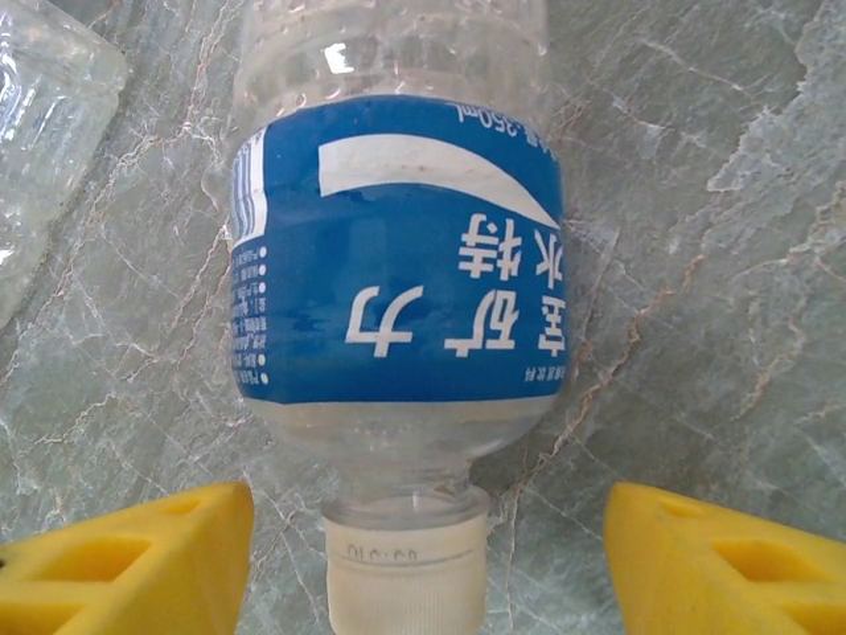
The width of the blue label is 2.2 inches.
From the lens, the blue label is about 2.9 inches away.
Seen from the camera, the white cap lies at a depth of 3.3 inches.
